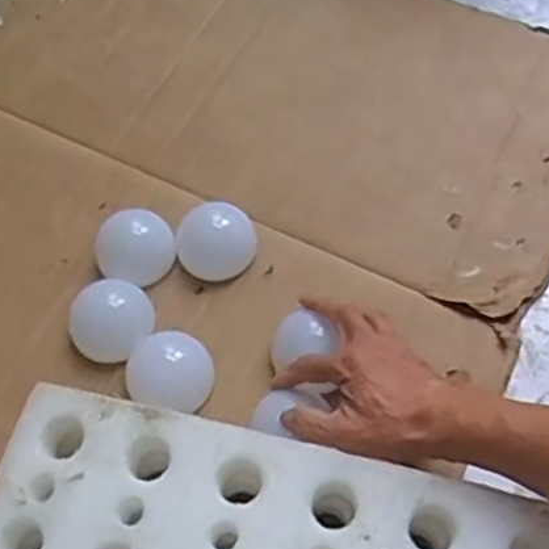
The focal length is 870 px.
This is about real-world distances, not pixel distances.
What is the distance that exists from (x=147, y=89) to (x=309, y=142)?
0.547 ft

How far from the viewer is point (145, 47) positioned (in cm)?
84.8

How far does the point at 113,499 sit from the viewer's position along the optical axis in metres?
0.554

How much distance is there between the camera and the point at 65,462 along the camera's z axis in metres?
0.568

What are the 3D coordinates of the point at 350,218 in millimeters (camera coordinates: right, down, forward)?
(63, -47, 725)

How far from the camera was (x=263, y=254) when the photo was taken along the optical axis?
0.714m

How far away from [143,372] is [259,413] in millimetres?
96

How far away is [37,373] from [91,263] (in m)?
0.103

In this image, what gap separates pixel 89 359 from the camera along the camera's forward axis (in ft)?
2.231

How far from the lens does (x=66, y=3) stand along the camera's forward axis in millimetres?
877

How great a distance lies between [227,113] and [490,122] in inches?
9.22

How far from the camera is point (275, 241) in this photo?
2.374 ft

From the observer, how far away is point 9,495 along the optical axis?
1.840 ft

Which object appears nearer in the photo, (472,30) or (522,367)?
(522,367)

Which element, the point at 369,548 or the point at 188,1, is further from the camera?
the point at 188,1

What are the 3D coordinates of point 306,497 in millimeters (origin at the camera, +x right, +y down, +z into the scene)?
(20, 139, 551)

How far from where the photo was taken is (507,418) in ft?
1.731

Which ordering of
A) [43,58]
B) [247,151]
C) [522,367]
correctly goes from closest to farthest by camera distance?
[522,367] < [247,151] < [43,58]

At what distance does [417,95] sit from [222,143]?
18.0cm

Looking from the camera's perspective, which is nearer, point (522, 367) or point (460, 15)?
point (522, 367)

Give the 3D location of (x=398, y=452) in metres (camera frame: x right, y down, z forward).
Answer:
(0.079, 0.113, 0.560)

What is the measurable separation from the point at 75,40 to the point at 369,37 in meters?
0.289

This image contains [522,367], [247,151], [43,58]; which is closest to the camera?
[522,367]
